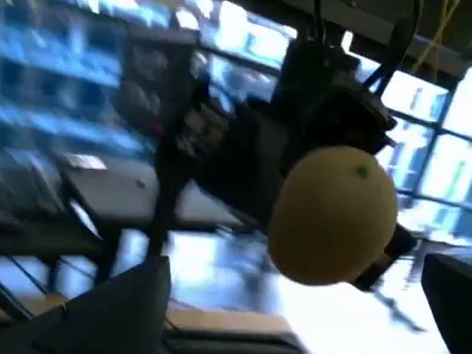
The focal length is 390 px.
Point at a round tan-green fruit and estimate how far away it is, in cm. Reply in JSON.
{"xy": [335, 208], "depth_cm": 14.4}
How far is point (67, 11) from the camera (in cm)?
302.3
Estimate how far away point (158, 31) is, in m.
1.12
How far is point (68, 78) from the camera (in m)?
3.18
